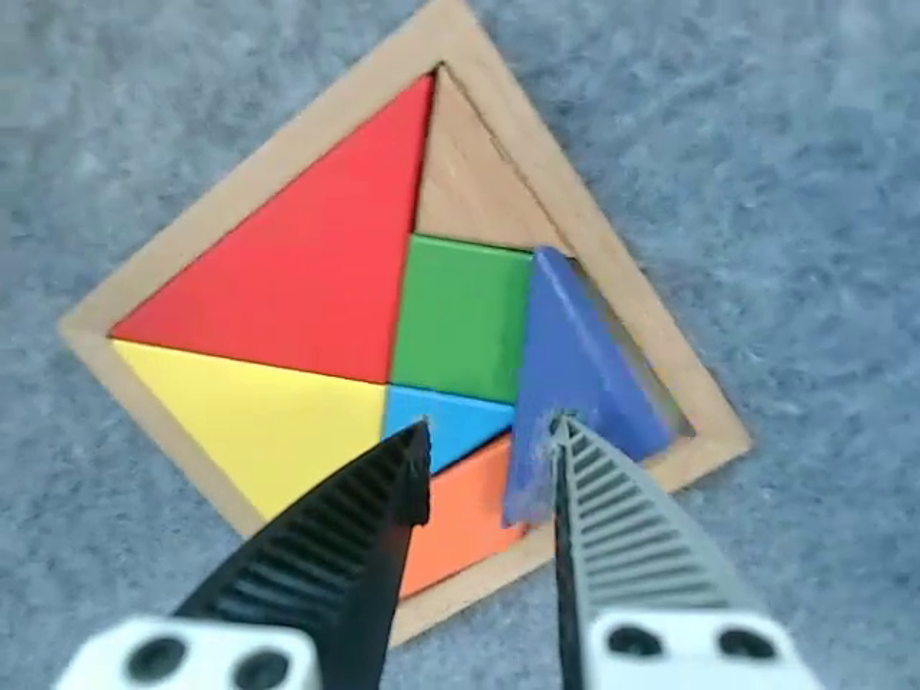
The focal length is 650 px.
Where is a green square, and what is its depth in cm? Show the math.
Position in the image: (465, 291)
Endpoints: (451, 393), (472, 245)
Apparent size = sqrt((472 - 451)^2 + (393 - 245)^2) = 149 px
True size: about 3.5 cm
Depth = focal length * true size / apparent size = 650 * 3.5 / 149 = 15.3 cm
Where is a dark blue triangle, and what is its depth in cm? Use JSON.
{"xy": [577, 373], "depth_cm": 14.6}
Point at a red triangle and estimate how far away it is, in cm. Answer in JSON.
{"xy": [295, 291], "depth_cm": 15.0}
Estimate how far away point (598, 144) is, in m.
0.145
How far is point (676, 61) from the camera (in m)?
0.139
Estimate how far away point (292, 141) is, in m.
0.141
